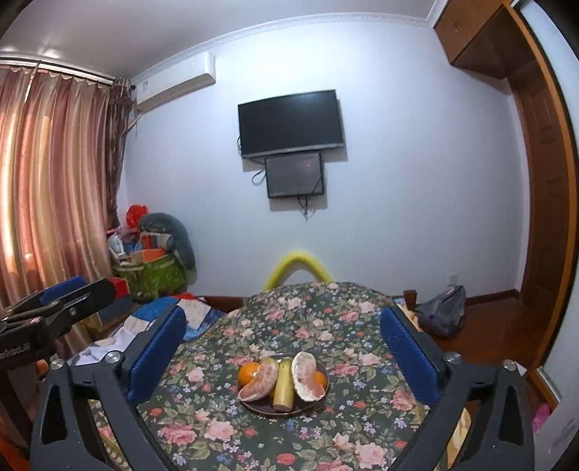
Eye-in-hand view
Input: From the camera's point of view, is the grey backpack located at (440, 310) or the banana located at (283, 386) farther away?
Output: Measured from the camera, the farther of the banana located at (283, 386) and the grey backpack located at (440, 310) is the grey backpack.
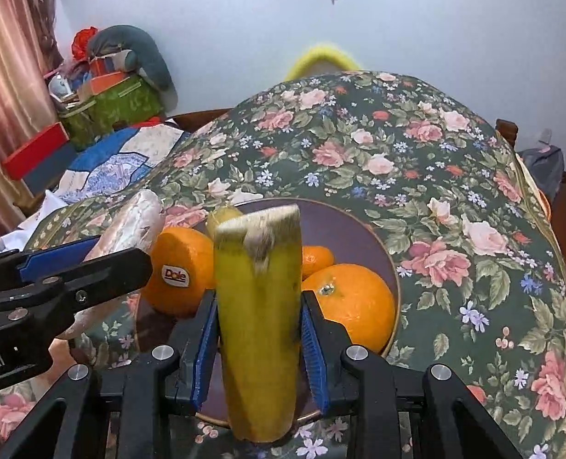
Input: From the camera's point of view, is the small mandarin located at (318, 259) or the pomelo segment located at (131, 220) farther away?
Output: Measured from the camera, the farther of the pomelo segment located at (131, 220) and the small mandarin located at (318, 259) is the small mandarin.
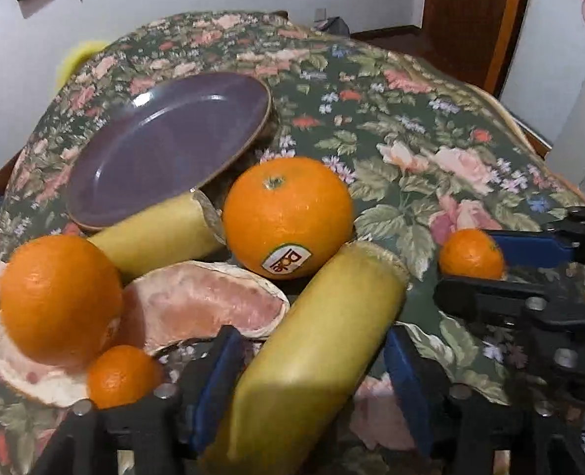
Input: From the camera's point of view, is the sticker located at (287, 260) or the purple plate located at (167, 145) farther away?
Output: Measured from the camera, the farther of the purple plate located at (167, 145) and the sticker located at (287, 260) is the purple plate.
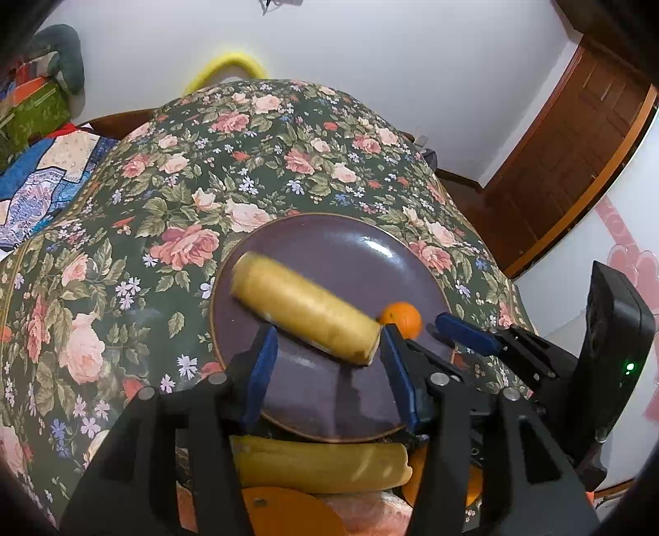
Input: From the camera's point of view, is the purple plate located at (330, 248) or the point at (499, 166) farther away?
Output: Measured from the camera, the farther of the point at (499, 166) and the purple plate located at (330, 248) is the point at (499, 166).
